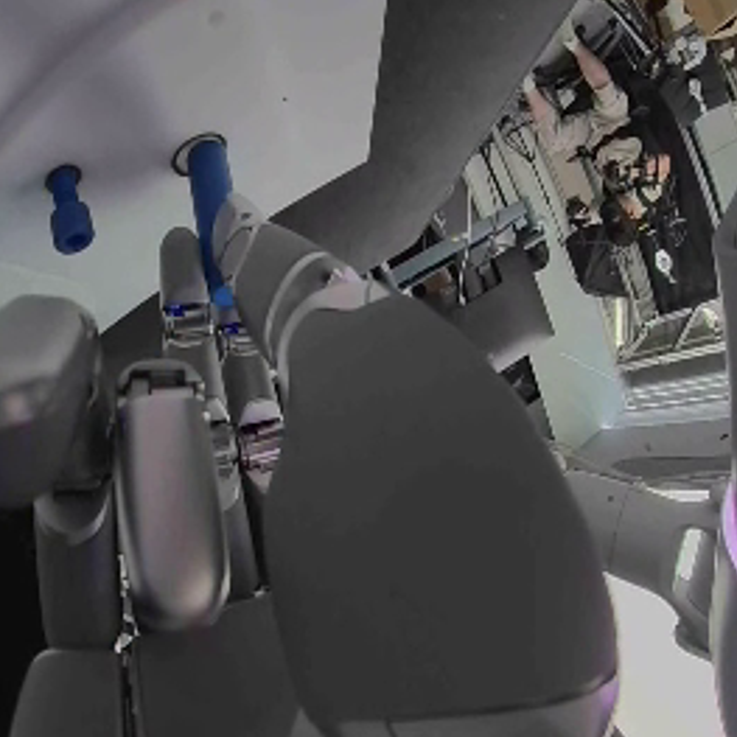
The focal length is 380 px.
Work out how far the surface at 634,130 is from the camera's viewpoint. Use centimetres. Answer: 200.3cm
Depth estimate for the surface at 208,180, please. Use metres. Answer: 0.118m
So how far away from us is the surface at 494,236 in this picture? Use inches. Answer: 56.5in
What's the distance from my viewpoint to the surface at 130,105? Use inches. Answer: 3.4in
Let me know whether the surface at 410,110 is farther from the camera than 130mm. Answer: Yes
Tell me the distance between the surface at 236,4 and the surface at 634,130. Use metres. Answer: 2.902m
